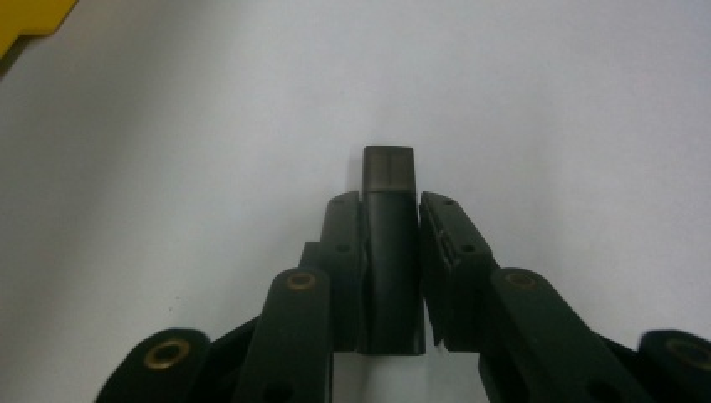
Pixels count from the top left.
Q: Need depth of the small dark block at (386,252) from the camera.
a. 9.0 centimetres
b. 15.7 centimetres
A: a
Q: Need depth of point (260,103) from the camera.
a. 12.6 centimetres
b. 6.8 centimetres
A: a
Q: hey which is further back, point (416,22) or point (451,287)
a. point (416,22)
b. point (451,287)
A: a
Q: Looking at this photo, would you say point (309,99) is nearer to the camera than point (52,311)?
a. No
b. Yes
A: a
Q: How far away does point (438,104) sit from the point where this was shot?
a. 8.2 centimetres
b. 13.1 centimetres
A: b
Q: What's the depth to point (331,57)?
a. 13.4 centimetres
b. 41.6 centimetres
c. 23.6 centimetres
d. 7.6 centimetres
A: a
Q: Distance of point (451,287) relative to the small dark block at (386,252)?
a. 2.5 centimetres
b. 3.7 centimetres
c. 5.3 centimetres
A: a
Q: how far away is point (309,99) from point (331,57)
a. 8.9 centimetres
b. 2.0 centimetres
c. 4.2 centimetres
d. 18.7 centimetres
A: b
